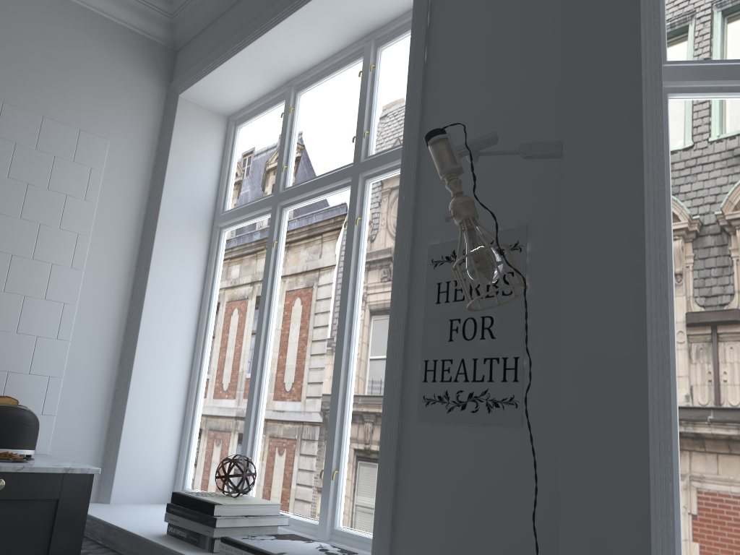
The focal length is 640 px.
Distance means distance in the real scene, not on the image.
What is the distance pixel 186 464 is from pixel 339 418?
115cm

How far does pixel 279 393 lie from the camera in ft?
8.80

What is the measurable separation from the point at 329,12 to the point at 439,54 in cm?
92

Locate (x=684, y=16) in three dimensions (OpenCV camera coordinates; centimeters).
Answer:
(90, -74, 182)

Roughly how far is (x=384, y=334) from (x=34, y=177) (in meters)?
1.81

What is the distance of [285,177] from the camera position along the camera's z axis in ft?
9.81

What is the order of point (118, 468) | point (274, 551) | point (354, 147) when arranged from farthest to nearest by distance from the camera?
point (118, 468), point (354, 147), point (274, 551)

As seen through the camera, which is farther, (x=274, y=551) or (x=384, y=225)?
(x=384, y=225)

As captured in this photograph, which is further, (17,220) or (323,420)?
(17,220)

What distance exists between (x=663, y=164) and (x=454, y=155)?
507mm

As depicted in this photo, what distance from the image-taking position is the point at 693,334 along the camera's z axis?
1611 mm

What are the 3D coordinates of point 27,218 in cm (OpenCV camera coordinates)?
(-153, -26, 286)

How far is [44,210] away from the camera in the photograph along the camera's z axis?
2916 millimetres

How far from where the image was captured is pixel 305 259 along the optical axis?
109 inches

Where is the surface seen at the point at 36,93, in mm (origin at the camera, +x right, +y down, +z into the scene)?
(-1538, -848, 2955)

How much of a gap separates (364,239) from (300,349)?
0.54 meters

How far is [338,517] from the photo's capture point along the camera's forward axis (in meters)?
2.24

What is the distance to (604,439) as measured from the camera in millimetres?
994

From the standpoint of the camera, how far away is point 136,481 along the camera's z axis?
9.72 feet

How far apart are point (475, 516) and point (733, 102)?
1.29 m

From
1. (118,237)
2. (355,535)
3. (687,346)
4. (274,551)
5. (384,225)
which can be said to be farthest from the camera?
(118,237)

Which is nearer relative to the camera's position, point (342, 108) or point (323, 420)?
point (323, 420)

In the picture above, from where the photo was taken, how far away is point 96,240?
3.06 meters
